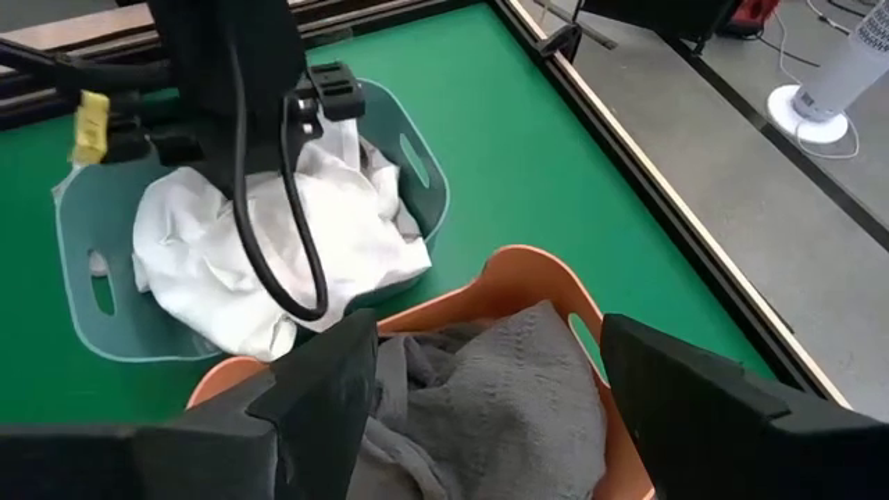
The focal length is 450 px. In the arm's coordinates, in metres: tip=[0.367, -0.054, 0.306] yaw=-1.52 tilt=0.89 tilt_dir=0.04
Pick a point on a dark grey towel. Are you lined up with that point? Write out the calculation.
Dark grey towel: at (486, 431)
Spot straight below the gripper: (461, 447)
Error right in the image ≈ 0.016 m
Error up in the image ≈ 0.008 m
Image right, in the arm's axes = (cos(yaw), sin(yaw)) = (cos(-1.52), sin(-1.52)) = (0.051, -0.999)
Image up, in the arm's axes = (-sin(yaw), cos(yaw)) = (0.999, 0.051)
Move = error right × image right + error up × image up = 0.016 × (0.051, -0.999) + 0.008 × (0.999, 0.051) = (0.009, -0.016) m
Target = tip + move = (0.367, -0.054) + (0.009, -0.016) = (0.376, -0.070) m
Distance to move = √(0.009² + (-0.016)²) = 0.018 m
Lined up (within 0.02 m)? 0.018 < 0.02, so yes
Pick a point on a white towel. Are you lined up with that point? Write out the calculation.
White towel: at (189, 257)
Spot straight below the gripper: (461, 447)
Error right in the image ≈ -0.203 m
Error up in the image ≈ 0.127 m
Image right, in the arm's axes = (cos(yaw), sin(yaw)) = (cos(-1.52), sin(-1.52)) = (0.051, -0.999)
Image up, in the arm's axes = (-sin(yaw), cos(yaw)) = (0.999, 0.051)
Move = error right × image right + error up × image up = -0.203 × (0.051, -0.999) + 0.127 × (0.999, 0.051) = (0.117, 0.209) m
Target = tip + move = (0.367, -0.054) + (0.117, 0.209) = (0.484, 0.155) m
Distance to move = √(0.117² + 0.209²) = 0.240 m
Lined up (within 0.02 m)? 0.240 ≥ 0.02, so no
